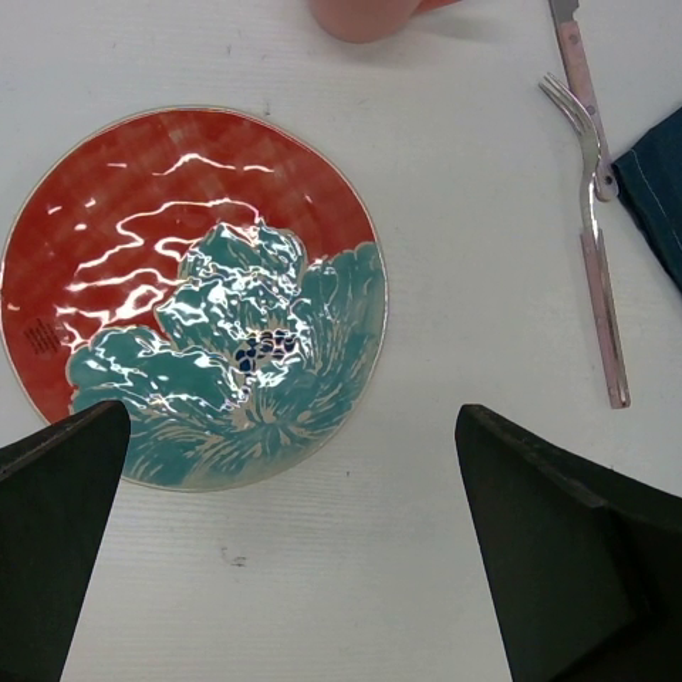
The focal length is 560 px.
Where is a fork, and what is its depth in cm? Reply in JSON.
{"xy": [598, 270], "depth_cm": 35.3}
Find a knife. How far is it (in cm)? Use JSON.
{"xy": [566, 22], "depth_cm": 34.8}
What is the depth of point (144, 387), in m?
0.319
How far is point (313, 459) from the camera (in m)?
0.340
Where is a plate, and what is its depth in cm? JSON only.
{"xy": [193, 284], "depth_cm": 32.4}
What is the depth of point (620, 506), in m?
0.078
